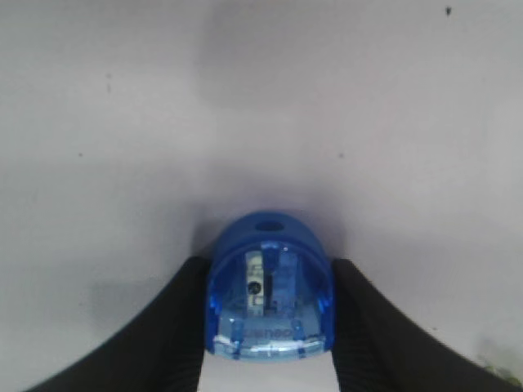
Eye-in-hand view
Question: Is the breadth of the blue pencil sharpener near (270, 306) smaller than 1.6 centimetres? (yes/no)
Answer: no

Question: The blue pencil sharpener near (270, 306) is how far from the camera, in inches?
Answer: 4.2 inches

